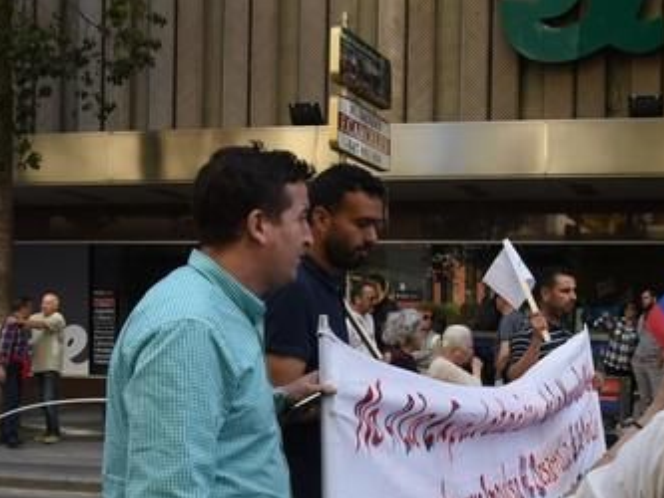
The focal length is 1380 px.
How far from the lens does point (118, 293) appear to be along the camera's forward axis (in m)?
23.1

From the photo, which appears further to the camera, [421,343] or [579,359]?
[421,343]

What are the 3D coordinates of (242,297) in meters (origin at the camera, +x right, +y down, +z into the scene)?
(-0.19, 0.11, 3.02)

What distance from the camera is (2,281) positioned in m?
17.9

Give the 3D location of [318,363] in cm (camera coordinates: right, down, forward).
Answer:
(-4, 34, 404)

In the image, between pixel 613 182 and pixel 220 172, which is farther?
pixel 613 182

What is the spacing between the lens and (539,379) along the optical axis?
18.1ft

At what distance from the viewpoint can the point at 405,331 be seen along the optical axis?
1357 cm

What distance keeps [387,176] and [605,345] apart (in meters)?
4.19

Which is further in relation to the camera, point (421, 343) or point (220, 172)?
point (421, 343)

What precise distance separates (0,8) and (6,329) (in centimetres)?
387

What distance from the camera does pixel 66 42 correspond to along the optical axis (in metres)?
18.4

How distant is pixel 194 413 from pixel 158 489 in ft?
0.54

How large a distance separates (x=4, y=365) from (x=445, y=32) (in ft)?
25.9

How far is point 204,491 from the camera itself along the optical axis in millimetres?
2736

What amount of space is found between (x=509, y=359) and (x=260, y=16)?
12.3m

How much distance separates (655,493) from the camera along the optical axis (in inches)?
79.0

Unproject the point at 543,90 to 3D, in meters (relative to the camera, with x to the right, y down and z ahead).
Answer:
(3.02, -2.25, 19.68)

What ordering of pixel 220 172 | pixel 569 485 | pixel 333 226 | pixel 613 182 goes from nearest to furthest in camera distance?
pixel 220 172 → pixel 333 226 → pixel 569 485 → pixel 613 182

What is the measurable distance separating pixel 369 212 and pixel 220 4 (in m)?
17.7

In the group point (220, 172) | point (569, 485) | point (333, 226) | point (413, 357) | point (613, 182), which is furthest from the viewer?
point (613, 182)

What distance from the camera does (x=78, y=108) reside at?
72.9 feet

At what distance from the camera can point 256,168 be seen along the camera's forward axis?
10.1 ft
